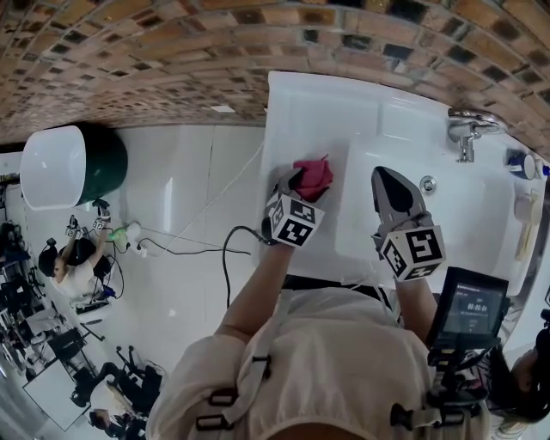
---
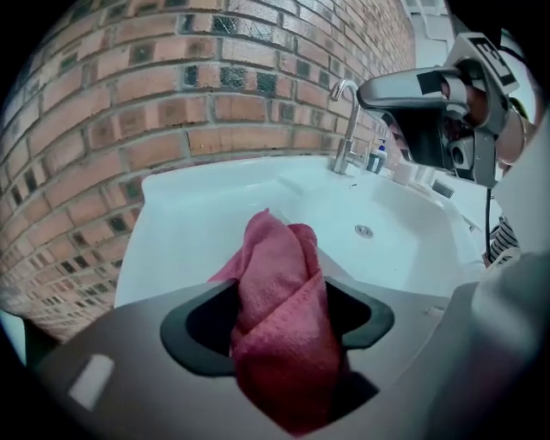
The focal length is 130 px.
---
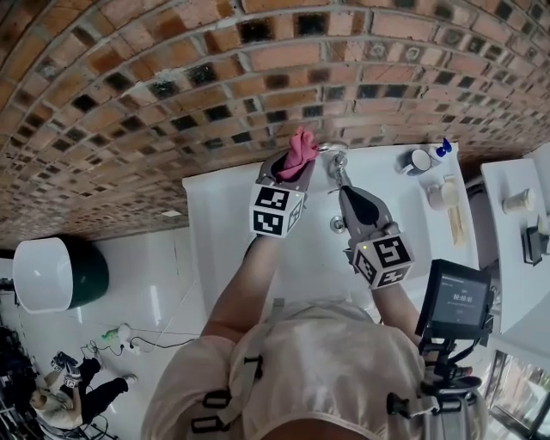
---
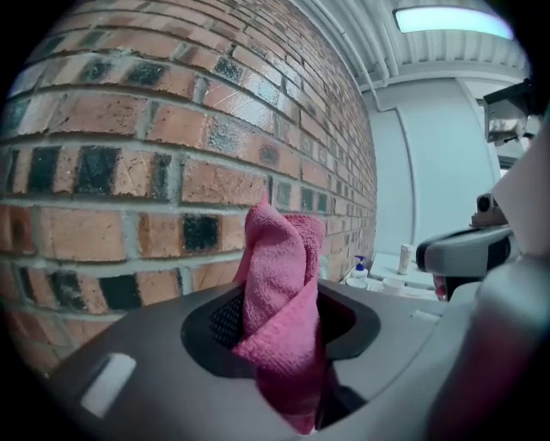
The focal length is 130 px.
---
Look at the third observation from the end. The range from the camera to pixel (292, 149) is 328 mm.
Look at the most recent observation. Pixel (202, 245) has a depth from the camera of 135 mm.
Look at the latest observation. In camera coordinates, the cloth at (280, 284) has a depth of 65 mm.
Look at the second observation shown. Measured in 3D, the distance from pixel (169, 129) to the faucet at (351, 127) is 440 mm.
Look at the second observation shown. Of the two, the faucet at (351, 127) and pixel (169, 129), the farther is the faucet at (351, 127).
